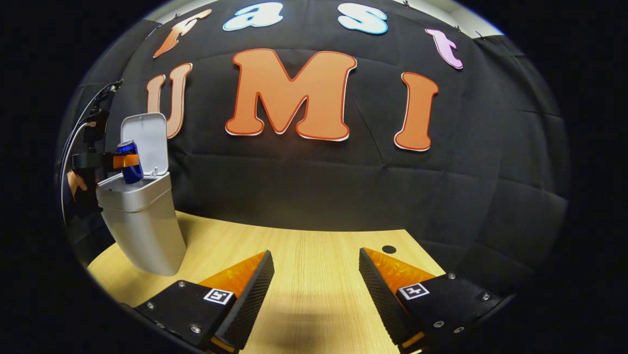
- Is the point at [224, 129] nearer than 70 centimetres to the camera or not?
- yes
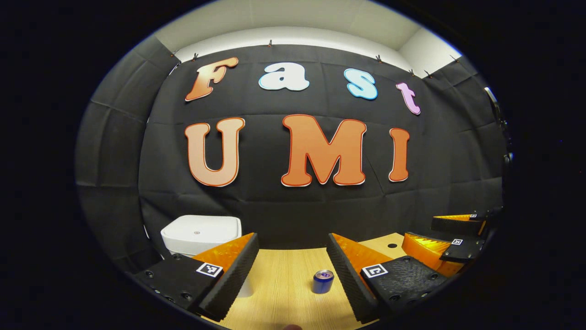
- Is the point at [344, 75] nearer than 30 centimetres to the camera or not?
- no
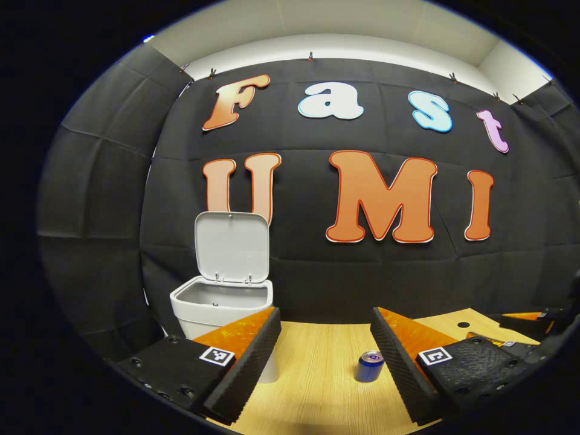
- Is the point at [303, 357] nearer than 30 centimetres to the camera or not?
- no
